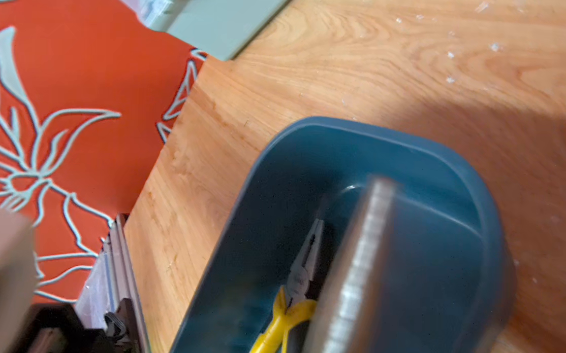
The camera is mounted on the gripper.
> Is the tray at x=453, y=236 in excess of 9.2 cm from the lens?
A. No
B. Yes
B
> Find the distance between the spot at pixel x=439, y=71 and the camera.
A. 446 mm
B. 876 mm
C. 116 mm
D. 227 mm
D
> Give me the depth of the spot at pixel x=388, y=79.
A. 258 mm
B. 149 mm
A
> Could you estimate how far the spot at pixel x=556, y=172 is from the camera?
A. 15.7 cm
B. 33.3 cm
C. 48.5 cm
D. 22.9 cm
A
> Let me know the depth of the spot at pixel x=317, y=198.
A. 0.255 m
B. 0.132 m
A
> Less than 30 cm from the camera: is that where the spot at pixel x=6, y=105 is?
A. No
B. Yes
A
